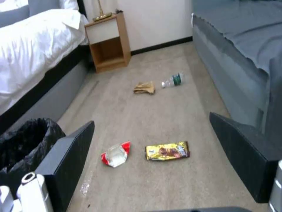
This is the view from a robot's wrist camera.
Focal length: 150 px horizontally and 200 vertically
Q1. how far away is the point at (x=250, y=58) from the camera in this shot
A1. 19.4 in.

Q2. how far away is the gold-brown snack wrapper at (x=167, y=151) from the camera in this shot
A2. 26.9 in.

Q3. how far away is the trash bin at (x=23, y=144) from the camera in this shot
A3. 24.3 in.

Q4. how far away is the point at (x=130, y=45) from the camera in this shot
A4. 77.3 in.

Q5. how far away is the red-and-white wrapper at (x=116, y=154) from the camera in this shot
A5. 28.1 in.

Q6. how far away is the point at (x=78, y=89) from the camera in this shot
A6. 60.4 in.

